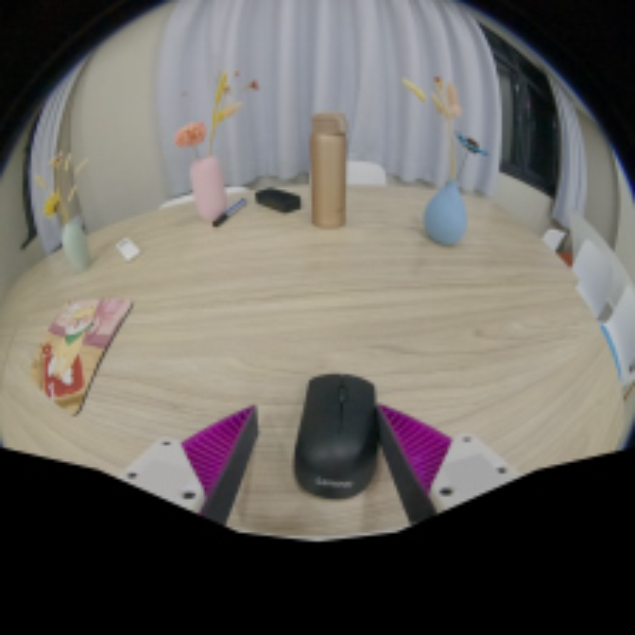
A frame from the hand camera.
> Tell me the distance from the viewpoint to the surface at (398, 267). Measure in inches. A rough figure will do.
14 in
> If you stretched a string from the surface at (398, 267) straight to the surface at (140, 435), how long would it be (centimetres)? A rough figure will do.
39 cm
